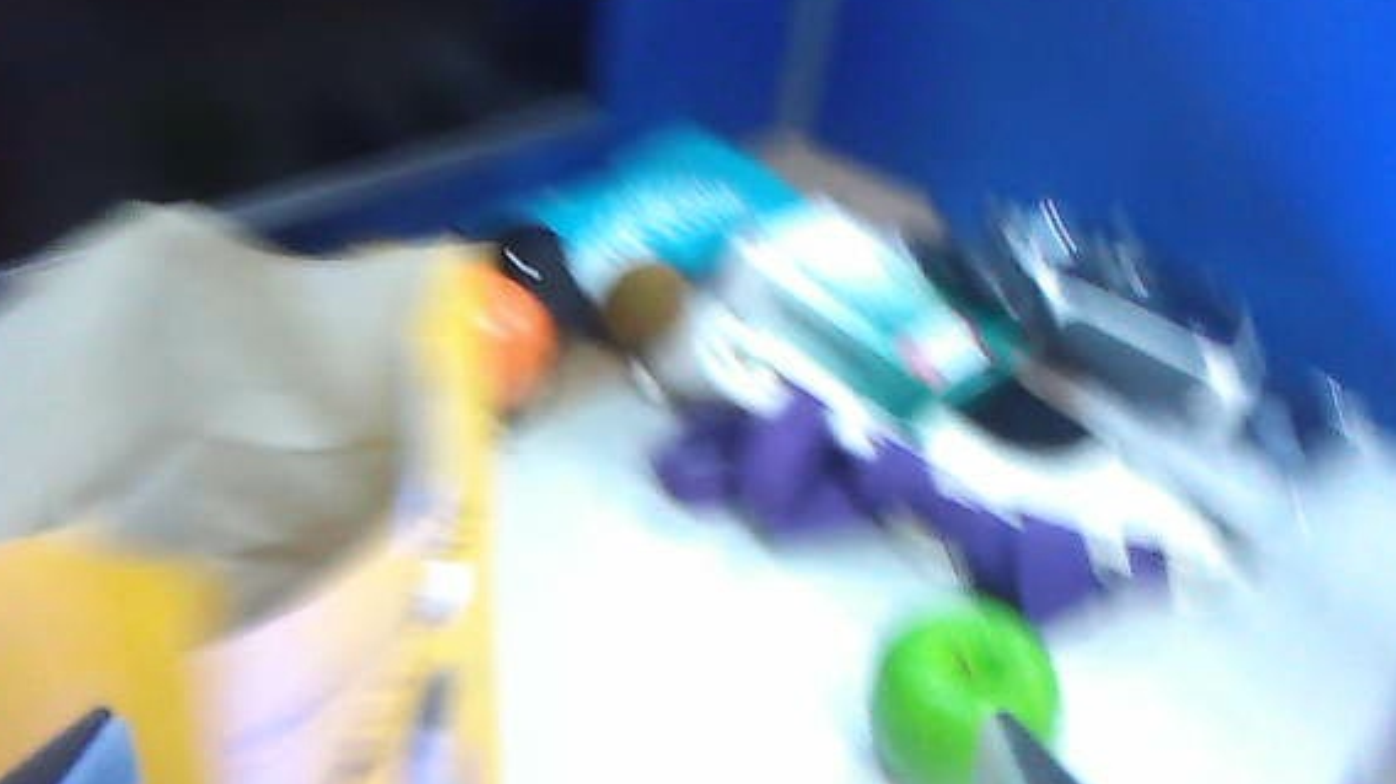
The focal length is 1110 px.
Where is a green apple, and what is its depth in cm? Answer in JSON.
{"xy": [967, 664], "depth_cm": 46.1}
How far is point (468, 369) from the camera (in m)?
0.277
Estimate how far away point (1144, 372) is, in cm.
65.4
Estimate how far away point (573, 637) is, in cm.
53.8
